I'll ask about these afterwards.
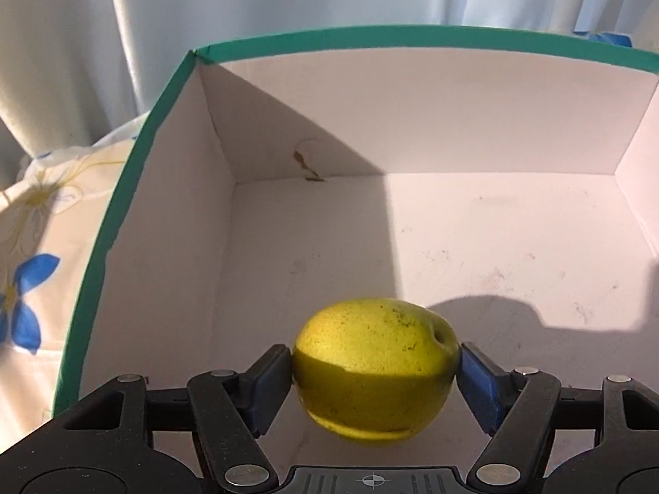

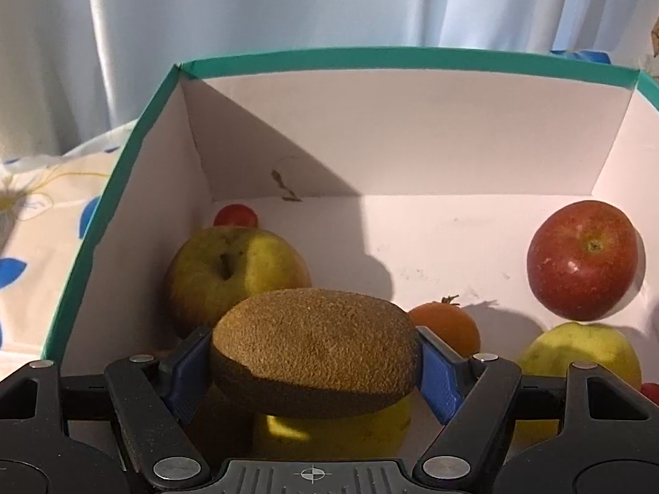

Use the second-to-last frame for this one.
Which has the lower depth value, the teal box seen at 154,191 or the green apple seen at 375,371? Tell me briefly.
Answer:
The green apple is closest.
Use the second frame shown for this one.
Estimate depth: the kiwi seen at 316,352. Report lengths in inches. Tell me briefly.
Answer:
The depth is 4.6 inches.
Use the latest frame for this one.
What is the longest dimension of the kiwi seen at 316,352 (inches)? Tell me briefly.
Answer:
It's 2.3 inches long.
